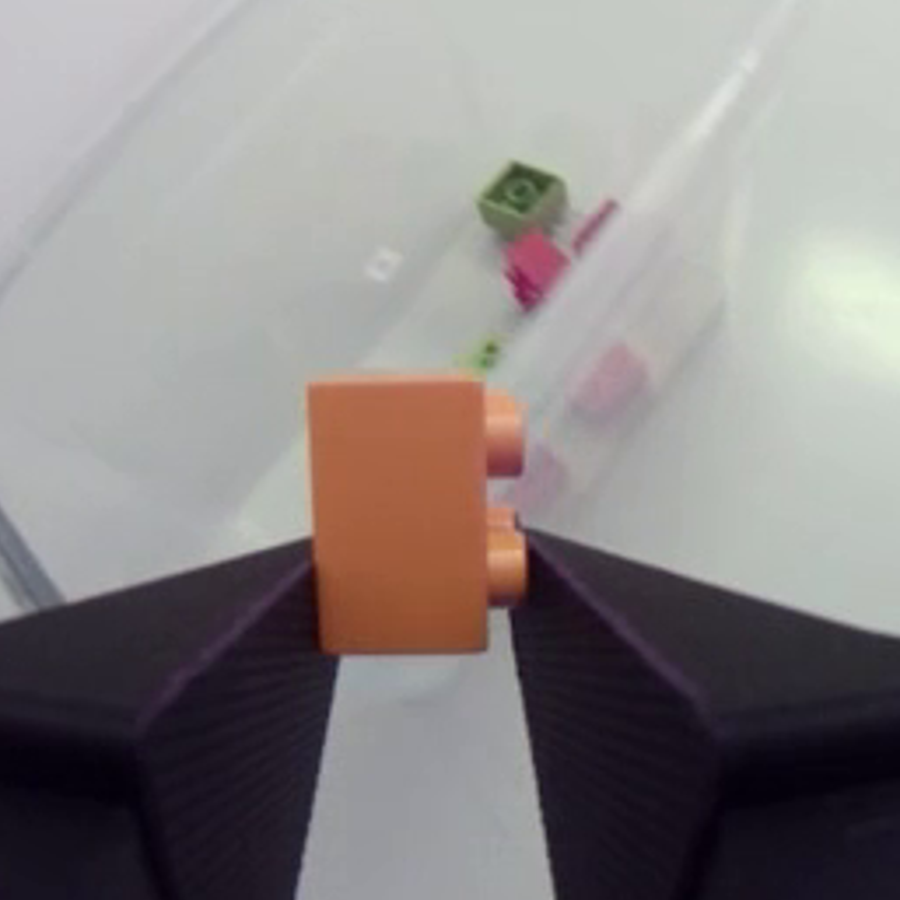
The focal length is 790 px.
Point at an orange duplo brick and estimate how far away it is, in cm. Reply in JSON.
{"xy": [404, 509], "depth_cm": 9.1}
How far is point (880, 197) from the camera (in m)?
0.339
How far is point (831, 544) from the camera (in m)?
0.276
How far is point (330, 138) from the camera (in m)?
0.317
